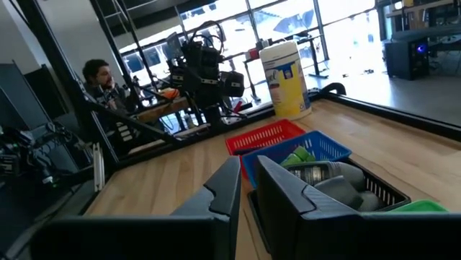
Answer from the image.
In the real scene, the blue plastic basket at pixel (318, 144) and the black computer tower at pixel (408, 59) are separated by 131.4 inches, point to point.
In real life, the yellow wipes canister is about 8.4 inches long.
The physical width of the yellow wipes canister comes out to 4.0 inches.
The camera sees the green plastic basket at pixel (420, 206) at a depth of 8.7 inches.
